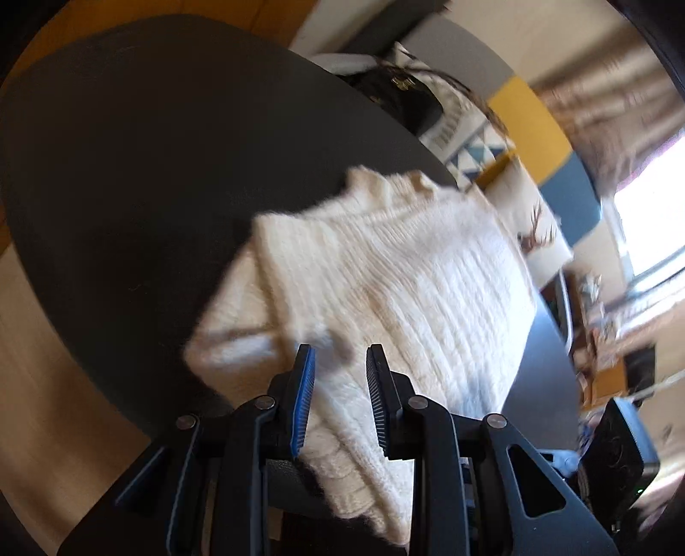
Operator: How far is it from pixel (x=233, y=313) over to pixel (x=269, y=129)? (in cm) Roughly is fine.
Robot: 21
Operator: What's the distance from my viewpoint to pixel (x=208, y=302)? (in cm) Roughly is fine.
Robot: 15
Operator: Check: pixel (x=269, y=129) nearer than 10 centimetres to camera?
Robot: no
